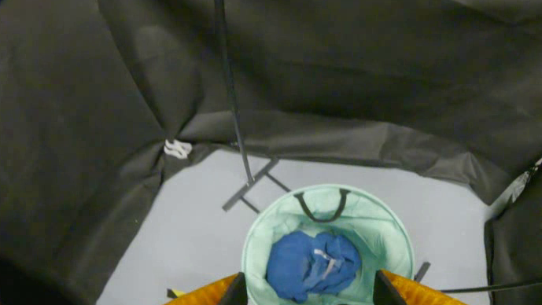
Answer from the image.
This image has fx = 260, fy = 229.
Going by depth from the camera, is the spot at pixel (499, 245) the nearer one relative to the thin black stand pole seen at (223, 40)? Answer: No
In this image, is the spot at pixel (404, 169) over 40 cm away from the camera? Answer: Yes
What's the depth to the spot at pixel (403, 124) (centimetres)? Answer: 82.6 cm
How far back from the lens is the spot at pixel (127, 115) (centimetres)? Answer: 83.4 cm
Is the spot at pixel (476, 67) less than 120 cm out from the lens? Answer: Yes
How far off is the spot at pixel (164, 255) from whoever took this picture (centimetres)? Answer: 88.5 cm
